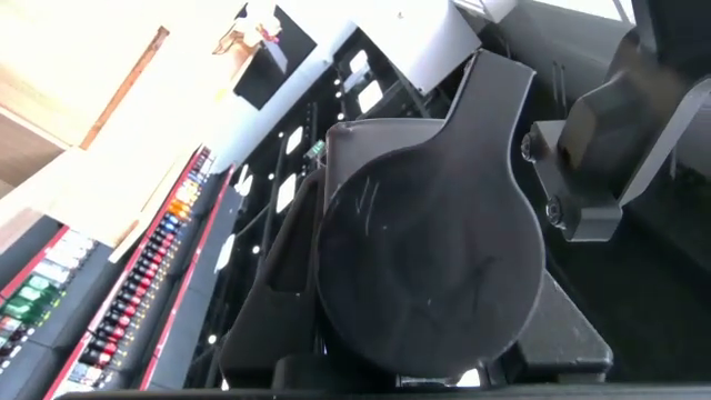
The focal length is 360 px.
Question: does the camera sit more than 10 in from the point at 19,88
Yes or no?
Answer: yes

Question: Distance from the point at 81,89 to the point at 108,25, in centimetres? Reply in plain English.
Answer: The distance from the point at 108,25 to the point at 81,89 is 13.4 cm.

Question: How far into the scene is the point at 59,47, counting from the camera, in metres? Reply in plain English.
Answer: The z-distance from the camera to the point at 59,47 is 0.620 m.

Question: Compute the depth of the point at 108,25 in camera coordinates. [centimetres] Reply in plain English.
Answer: Measured from the camera, the point at 108,25 is 61.1 cm away.

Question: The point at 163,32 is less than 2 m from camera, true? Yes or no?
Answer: yes

